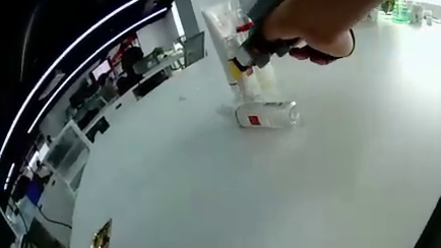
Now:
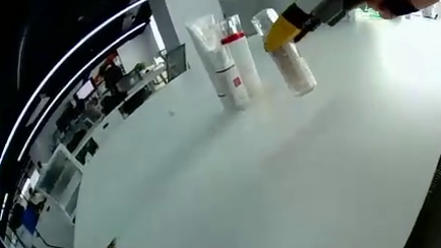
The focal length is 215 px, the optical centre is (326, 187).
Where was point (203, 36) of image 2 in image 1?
[218, 22]
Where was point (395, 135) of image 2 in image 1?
[408, 141]
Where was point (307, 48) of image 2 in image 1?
hidden
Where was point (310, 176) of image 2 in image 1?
[318, 175]
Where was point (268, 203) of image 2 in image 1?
[273, 199]
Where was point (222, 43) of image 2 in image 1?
[237, 30]
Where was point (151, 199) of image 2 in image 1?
[155, 184]
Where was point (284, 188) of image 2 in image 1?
[290, 185]
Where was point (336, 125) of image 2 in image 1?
[349, 125]
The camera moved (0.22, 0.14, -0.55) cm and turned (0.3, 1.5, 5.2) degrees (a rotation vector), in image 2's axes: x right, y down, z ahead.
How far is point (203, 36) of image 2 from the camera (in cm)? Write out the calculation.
Match in image 1: (218, 22)
Lens distortion: too large to triangulate
Estimated depth ~ 23.3 cm
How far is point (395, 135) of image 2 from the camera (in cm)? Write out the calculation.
Match in image 1: (408, 141)
Lens distortion: too large to triangulate
Estimated depth ~ 23.6 cm
